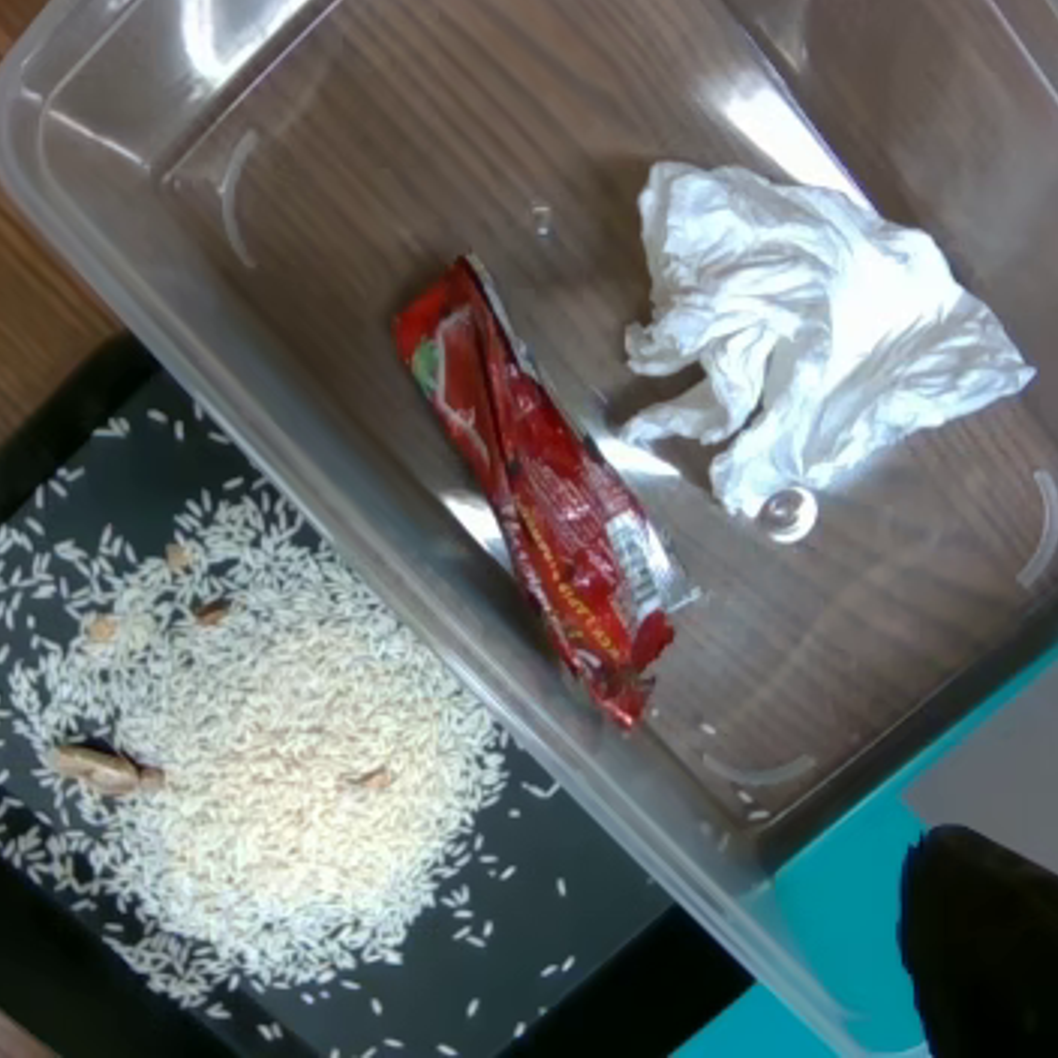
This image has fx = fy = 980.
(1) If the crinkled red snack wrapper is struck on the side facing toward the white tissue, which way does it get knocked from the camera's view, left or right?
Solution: left
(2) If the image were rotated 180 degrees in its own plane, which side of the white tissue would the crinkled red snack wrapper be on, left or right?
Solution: right
